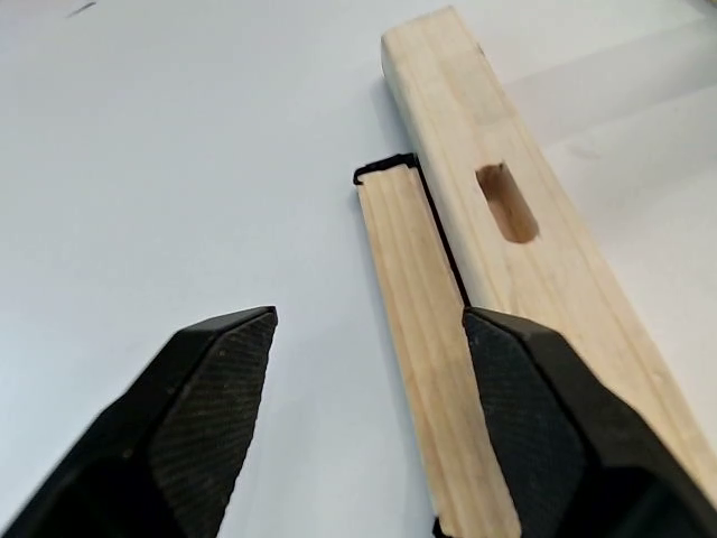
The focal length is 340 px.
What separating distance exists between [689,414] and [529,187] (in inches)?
2.85

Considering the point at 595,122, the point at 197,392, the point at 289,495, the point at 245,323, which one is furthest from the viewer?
the point at 595,122

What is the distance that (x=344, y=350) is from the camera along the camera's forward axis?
117mm

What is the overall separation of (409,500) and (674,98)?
0.175 metres

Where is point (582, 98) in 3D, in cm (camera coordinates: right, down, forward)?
(8.8, -8.0, 13.8)

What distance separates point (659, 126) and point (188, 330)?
0.564 ft

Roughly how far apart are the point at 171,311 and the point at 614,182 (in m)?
0.175

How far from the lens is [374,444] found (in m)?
0.103

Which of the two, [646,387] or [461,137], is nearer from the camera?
[646,387]

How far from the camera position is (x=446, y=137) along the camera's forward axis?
0.395 ft

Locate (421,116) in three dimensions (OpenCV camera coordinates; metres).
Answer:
(0.021, -0.067, 0.127)

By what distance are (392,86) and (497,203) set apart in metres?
0.075

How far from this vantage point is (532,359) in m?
0.062

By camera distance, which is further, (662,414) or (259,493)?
(259,493)

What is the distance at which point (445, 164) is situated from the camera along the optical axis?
11.6 cm

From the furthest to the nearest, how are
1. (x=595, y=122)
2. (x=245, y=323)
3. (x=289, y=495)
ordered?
(x=595, y=122) > (x=289, y=495) > (x=245, y=323)

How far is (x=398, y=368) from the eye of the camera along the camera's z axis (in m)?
0.111

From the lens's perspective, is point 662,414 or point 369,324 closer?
point 662,414

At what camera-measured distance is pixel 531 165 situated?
0.109 metres

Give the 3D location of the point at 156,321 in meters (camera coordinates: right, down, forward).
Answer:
(-0.085, 0.011, 0.138)

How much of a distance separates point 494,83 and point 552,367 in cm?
11.4

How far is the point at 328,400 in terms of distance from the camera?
112mm

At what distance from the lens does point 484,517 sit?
0.085 metres
